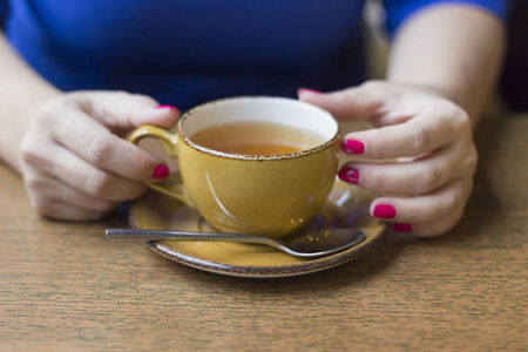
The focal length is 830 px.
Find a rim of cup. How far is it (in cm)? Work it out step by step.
Pixel: (279, 105)
Endpoints: (178, 121), (339, 127)
Apparent size = √((339 - 178)² + (127 - 121)²) = 161 px
Actual size ≈ 9.7 cm
Distance from the camera = focal length × actual size / apparent size = 830 × 9.7 / 161 = 50.0 cm
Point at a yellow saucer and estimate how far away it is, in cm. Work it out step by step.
Pixel: (256, 255)
Endpoints: (132, 227), (383, 234)
Apparent size = √((383 - 132)² + (234 - 227)²) = 251 px
Actual size ≈ 15.0 cm
Distance from the camera = focal length × actual size / apparent size = 830 × 15.0 / 251 = 49.6 cm
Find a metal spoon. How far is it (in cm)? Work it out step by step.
Pixel: (286, 243)
Endpoints: (106, 234), (361, 241)
Apparent size = √((361 - 106)² + (241 - 234)²) = 255 px
Actual size ≈ 14.7 cm
Distance from the camera = focal length × actual size / apparent size = 830 × 14.7 / 255 = 47.8 cm
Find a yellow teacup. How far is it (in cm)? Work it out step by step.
Pixel: (251, 162)
Endpoints: (129, 139), (336, 167)
Apparent size = √((336 - 129)² + (167 - 139)²) = 209 px
Actual size ≈ 12.0 cm
Distance from the camera = focal length × actual size / apparent size = 830 × 12.0 / 209 = 47.7 cm
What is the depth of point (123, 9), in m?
0.66
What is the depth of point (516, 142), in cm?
67.4
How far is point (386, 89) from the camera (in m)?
0.54
